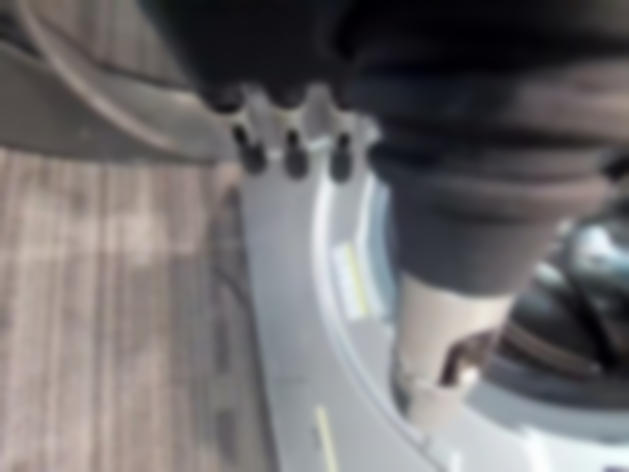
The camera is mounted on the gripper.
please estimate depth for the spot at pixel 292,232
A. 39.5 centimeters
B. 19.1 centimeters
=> A. 39.5 centimeters
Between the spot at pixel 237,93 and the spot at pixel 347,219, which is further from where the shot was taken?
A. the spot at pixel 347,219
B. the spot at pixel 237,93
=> A. the spot at pixel 347,219
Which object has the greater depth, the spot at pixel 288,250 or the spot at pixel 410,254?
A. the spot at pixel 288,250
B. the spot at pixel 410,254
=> A. the spot at pixel 288,250
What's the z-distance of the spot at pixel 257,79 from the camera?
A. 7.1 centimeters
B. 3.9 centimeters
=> A. 7.1 centimeters
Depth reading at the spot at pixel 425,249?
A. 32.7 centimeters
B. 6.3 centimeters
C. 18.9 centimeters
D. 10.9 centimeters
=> B. 6.3 centimeters
